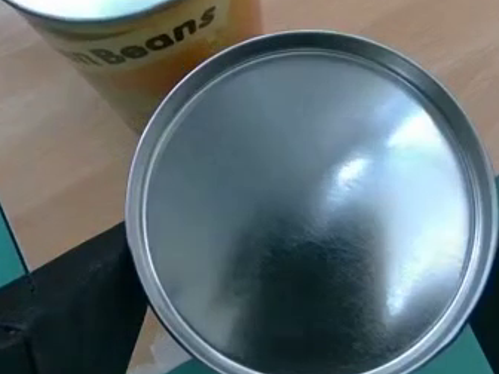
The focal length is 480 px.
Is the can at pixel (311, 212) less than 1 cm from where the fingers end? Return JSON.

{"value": false}

